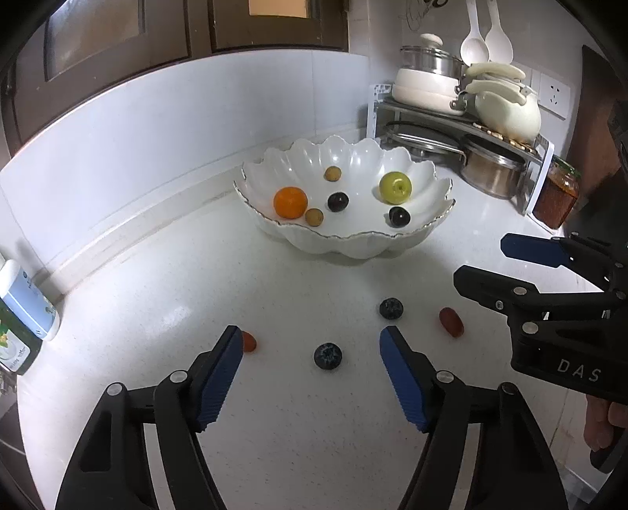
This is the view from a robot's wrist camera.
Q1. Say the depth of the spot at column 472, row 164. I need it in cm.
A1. 38.1 centimetres.

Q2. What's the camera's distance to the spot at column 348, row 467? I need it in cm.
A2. 12.7 centimetres.

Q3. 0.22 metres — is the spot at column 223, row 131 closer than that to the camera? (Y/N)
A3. N.

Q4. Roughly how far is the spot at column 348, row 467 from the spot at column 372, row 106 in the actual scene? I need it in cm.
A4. 58.1 centimetres.

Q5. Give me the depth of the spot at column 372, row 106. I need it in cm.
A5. 42.5 centimetres.

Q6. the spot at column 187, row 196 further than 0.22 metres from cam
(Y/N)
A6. Y.

